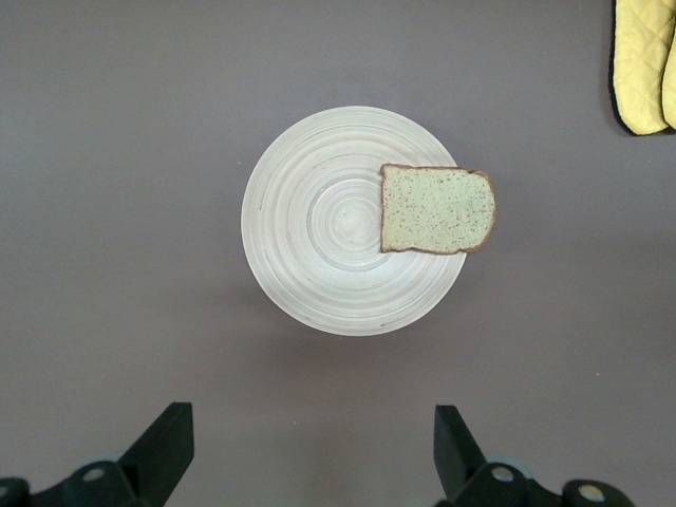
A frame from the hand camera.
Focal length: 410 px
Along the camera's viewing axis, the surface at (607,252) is 56.8 centimeters out.
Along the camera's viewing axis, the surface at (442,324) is 59.1 centimeters out.
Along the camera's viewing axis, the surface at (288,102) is 54.0 centimeters out.
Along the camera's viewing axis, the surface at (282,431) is 61.4 centimeters out.
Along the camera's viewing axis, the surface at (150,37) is 52.3 centimeters out.
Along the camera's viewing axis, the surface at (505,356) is 59.6 centimeters out.
